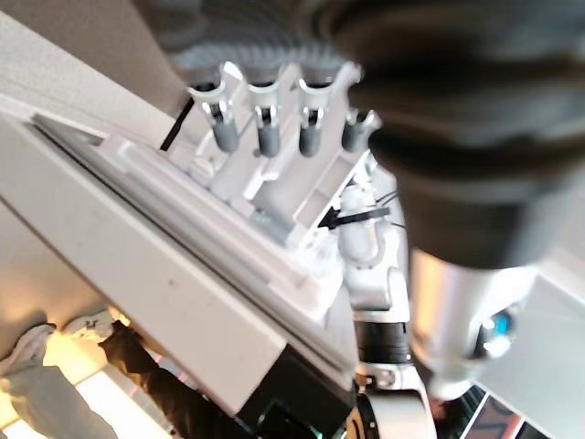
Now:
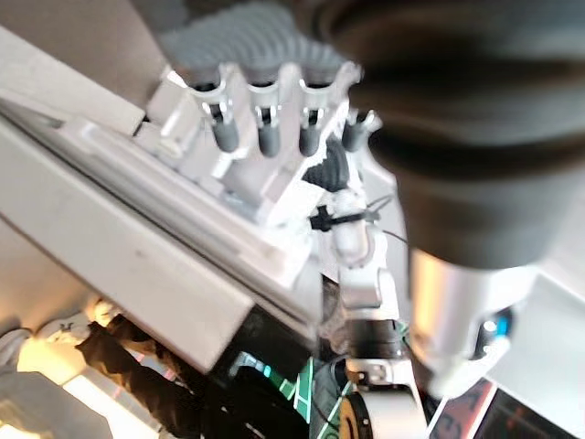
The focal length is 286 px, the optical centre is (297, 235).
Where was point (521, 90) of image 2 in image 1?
on the gripper
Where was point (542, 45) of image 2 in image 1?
on the gripper
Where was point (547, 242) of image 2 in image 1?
on the gripper
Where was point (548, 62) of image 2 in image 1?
on the gripper
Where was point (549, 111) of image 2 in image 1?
on the gripper
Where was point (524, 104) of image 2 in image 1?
on the gripper
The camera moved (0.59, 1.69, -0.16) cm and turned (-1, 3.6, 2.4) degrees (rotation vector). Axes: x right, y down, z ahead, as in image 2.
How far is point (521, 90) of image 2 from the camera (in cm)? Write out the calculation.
Match in image 1: it moves with the camera, so can't triangulate
Estimated depth ~ 4.6 cm
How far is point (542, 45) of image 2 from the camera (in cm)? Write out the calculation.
Match in image 1: it moves with the camera, so can't triangulate
Estimated depth ~ 4.3 cm
